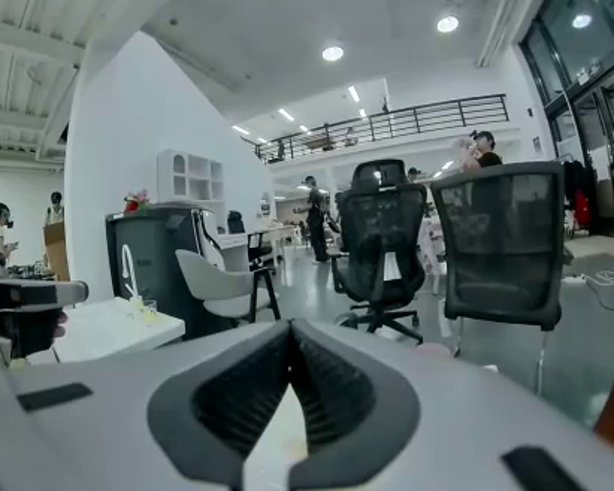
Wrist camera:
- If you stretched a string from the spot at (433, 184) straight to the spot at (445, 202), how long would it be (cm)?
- Approx. 8.7 cm.
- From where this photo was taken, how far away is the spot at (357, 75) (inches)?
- Approx. 209.2 in.
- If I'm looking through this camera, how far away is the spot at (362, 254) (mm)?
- Approx. 1325 mm.
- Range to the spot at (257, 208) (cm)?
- Approx. 445.9 cm.
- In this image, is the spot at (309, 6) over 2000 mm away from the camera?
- Yes.
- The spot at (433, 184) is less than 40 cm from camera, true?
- No.
